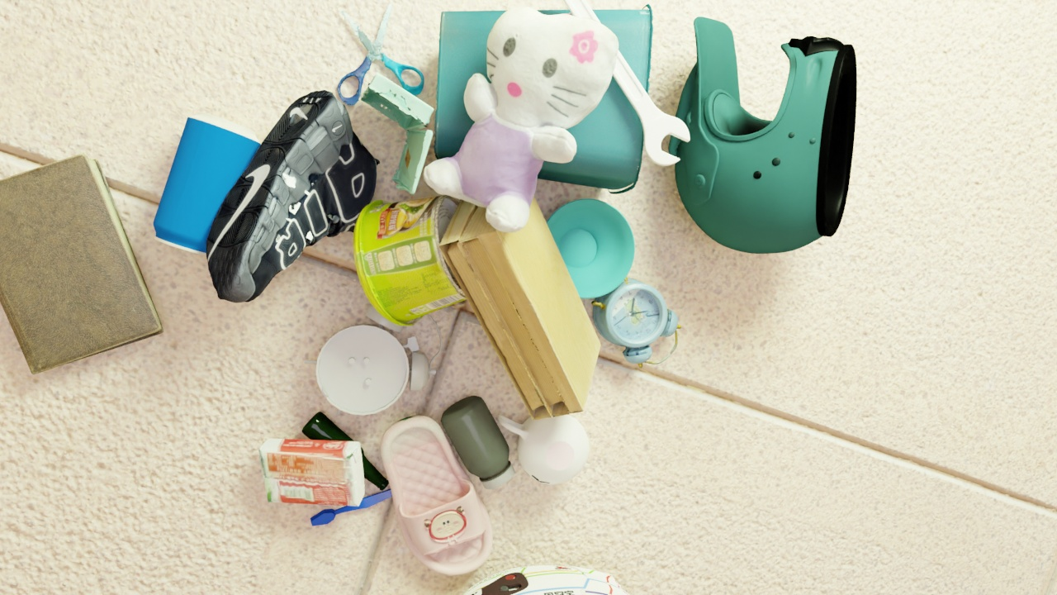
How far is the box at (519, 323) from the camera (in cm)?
85.6
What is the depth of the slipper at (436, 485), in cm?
92.8
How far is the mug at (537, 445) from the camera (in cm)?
94.2
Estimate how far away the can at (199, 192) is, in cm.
83.9
